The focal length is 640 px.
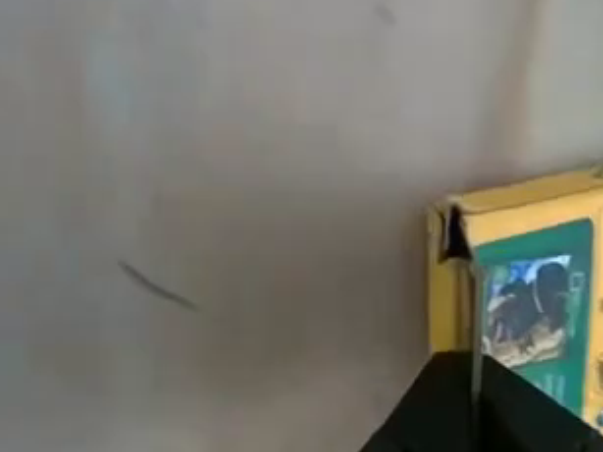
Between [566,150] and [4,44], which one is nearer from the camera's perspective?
[4,44]

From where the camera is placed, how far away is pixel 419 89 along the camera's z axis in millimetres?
108

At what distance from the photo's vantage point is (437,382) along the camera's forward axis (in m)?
0.090

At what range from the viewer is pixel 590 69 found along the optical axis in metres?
0.123

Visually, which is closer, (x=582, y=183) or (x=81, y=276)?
(x=81, y=276)

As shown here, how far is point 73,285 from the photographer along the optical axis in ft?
0.302

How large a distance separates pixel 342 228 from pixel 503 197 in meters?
0.030

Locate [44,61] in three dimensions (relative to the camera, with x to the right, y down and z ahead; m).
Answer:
(-0.031, -0.020, 0.085)

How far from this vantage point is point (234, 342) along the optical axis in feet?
0.338

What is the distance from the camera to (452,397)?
84 mm

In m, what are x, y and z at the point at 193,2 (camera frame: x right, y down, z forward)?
(-0.014, -0.030, 0.091)

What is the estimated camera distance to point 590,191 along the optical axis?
11.5 centimetres

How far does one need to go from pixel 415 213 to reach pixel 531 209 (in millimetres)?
21

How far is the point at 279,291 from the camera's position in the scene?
0.105 m

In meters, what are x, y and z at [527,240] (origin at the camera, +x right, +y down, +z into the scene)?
(0.040, 0.003, 0.109)

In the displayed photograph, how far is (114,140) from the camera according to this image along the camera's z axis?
0.296 feet

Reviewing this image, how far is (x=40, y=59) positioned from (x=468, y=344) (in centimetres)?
7.8

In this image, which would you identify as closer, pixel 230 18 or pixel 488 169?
pixel 230 18

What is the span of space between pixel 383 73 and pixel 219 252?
39mm

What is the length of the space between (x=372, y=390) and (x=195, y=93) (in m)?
0.061

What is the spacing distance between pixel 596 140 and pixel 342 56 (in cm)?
6.2
